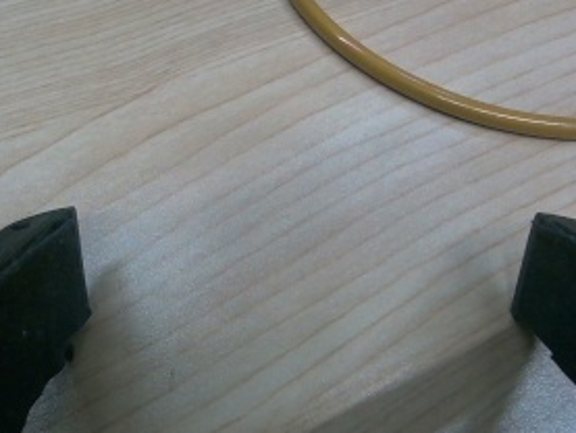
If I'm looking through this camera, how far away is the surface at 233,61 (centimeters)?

~12.9 centimeters

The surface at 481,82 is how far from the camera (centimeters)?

~13.2 centimeters

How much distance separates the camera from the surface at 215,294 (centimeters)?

~10.3 centimeters

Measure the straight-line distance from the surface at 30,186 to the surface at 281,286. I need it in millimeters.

~68 millimeters

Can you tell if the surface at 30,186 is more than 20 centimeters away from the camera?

no

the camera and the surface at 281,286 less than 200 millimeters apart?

yes

